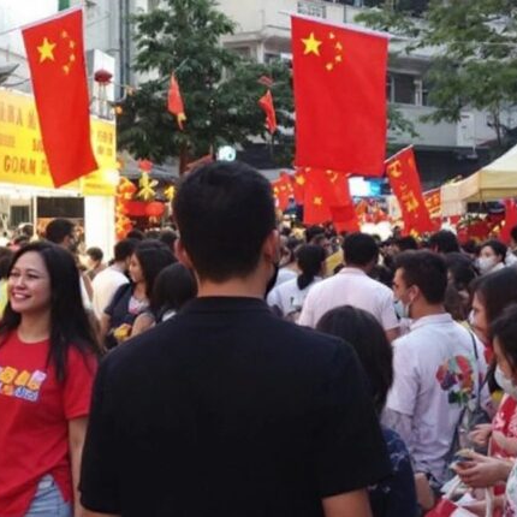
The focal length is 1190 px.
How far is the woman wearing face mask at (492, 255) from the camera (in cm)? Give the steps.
Edges: (491, 240), (491, 272)
True size: about 28.3 cm
Size in pixels = 272 - 240 = 32 px
Distance = focal length * true size / size in pixels = 1190 * 28.3 / 32 = 1052.4 cm
